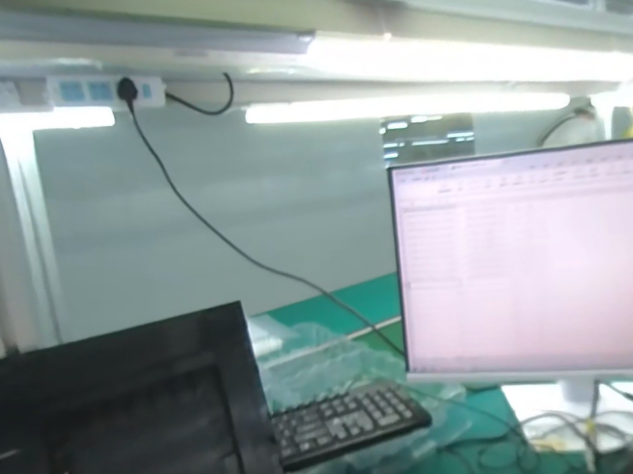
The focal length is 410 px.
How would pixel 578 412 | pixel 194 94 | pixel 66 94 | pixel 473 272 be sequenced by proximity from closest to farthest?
pixel 473 272
pixel 578 412
pixel 66 94
pixel 194 94

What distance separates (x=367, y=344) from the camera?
2.845ft

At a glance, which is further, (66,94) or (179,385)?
(66,94)

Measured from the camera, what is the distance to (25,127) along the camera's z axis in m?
0.72

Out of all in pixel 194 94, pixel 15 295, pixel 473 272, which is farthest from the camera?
pixel 194 94

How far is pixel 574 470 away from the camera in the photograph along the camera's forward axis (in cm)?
50.0

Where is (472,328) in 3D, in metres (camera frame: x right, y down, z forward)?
(0.217, 0.127, 0.572)

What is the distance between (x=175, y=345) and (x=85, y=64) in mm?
456

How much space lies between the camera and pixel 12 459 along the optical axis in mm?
340

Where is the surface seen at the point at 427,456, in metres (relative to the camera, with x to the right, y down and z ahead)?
(0.154, 0.305, 0.573)

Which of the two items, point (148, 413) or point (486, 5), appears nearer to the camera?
point (148, 413)

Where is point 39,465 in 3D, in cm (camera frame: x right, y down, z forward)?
(-22.7, 18.7, 33.8)

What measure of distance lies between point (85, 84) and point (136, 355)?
51.5 cm

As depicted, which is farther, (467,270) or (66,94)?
(66,94)

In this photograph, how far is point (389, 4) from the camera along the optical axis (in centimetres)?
58.7

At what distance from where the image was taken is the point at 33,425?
1.158 ft

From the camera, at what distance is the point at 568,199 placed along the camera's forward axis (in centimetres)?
52.0

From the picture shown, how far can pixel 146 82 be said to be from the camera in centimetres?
74.9

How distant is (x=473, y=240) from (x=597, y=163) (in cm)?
17.1

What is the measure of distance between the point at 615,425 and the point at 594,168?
0.37 m

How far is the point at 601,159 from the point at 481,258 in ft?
0.60

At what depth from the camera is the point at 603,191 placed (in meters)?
0.51

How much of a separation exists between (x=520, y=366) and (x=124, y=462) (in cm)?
49.2
